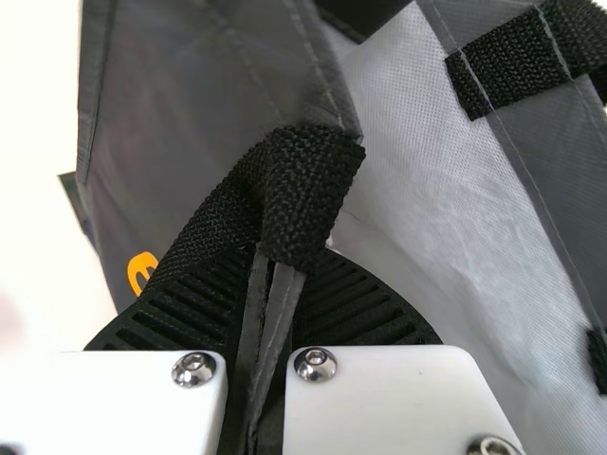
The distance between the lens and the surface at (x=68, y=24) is 43.1 centimeters.
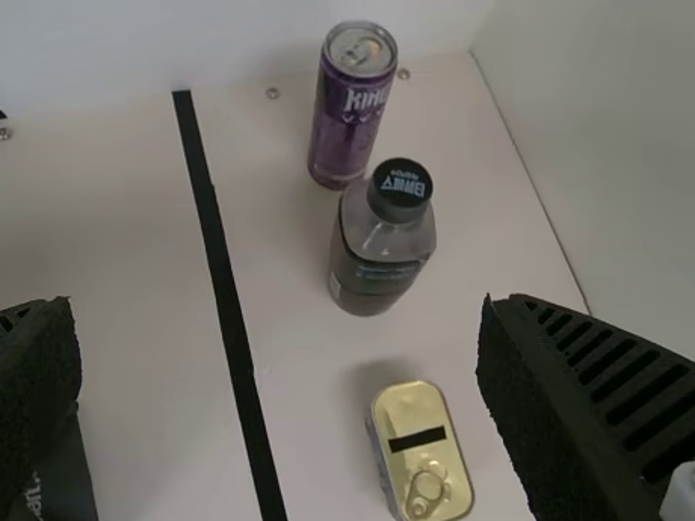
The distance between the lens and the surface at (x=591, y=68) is 48.5 centimeters.
